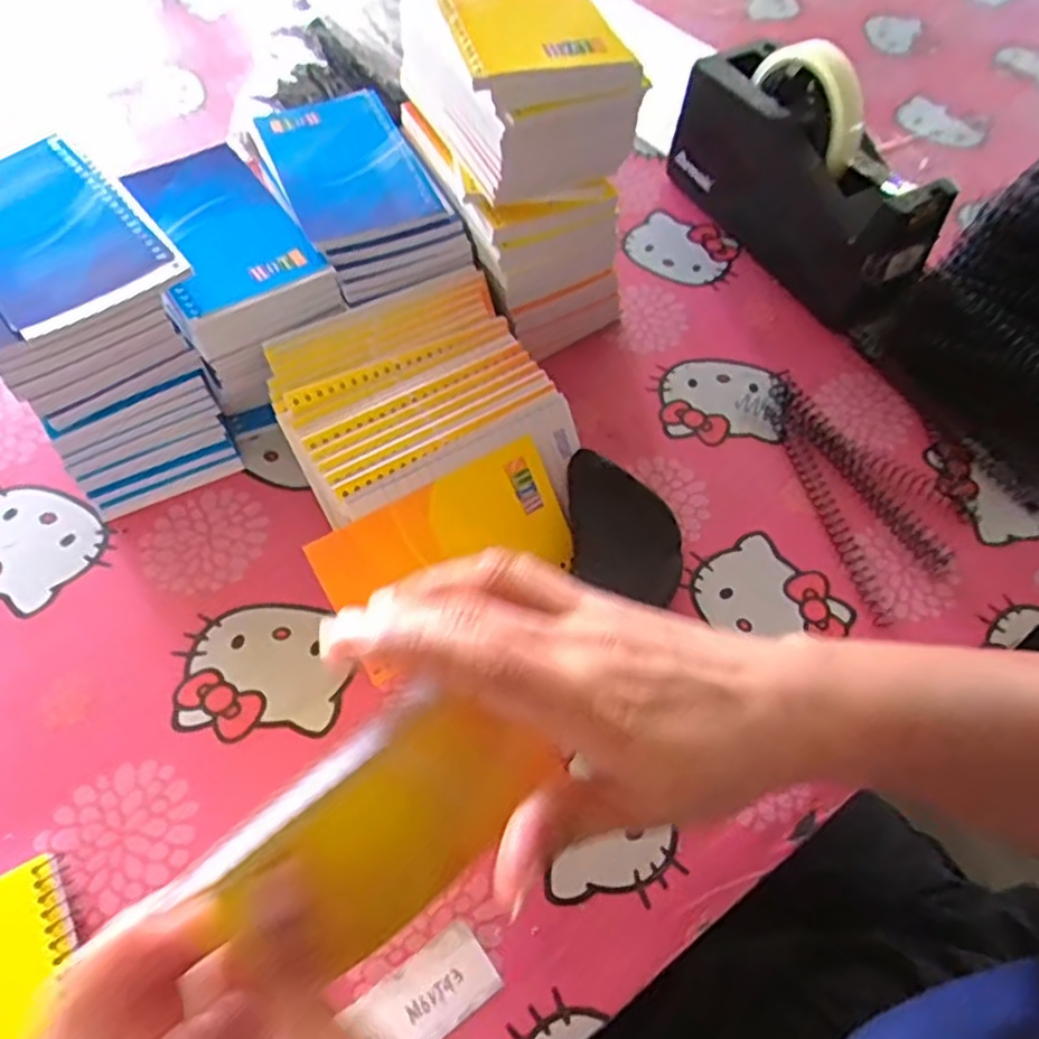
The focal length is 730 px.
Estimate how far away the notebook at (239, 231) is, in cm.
41.5
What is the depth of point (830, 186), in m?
0.479
